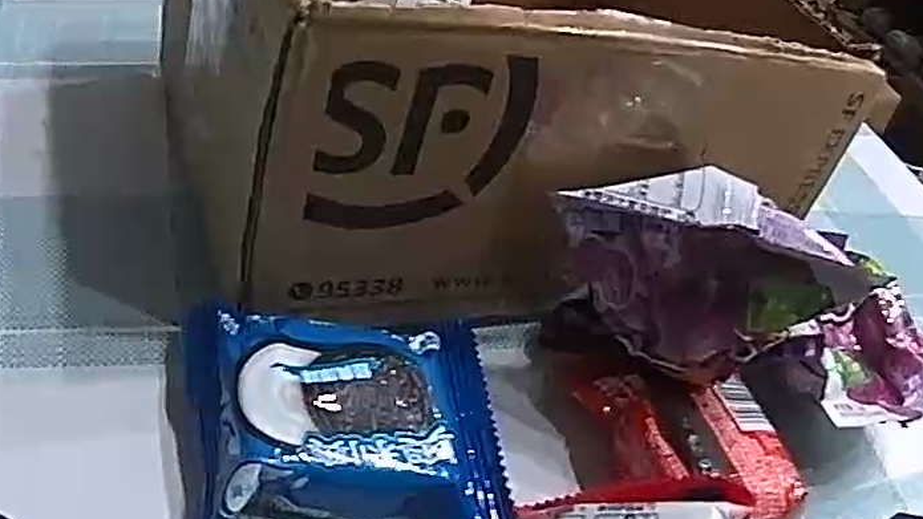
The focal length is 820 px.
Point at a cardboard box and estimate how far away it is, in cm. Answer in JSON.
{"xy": [369, 157], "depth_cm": 22.0}
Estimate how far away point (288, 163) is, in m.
0.215
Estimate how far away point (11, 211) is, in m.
0.277
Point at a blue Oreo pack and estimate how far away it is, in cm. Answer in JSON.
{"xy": [326, 420], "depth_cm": 20.3}
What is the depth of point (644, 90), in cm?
23.1
